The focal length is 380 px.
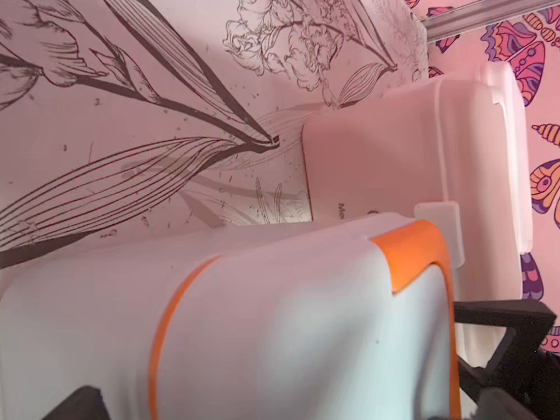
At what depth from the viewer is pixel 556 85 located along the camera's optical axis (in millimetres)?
602

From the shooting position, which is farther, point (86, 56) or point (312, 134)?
point (312, 134)

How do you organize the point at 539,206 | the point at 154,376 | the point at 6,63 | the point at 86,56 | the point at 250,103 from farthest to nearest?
the point at 539,206, the point at 250,103, the point at 86,56, the point at 6,63, the point at 154,376

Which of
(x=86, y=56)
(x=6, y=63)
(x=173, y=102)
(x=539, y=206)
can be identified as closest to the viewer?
(x=6, y=63)

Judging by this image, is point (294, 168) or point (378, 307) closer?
point (378, 307)

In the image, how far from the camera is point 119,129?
218 millimetres

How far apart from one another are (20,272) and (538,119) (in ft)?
2.39

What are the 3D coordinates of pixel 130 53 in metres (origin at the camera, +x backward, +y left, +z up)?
(-0.224, 0.088, 0.087)

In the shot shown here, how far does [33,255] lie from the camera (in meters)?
0.18

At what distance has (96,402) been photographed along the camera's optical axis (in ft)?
0.29

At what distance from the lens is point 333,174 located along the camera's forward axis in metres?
0.34

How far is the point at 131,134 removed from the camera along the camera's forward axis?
22.3 cm

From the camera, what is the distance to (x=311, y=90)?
1.223ft

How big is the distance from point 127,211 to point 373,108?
200 millimetres

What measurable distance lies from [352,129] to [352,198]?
57 mm

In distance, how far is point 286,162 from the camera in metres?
0.34

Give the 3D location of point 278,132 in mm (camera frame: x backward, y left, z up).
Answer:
(-330, 1, 64)

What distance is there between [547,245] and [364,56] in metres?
0.44

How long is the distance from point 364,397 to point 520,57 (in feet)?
2.34

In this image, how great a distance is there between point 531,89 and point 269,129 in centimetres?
54.8

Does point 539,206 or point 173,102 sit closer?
point 173,102

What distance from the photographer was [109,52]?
0.702 feet

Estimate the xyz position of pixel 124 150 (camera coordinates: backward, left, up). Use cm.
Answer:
(-21.9, 8.9, 3.2)
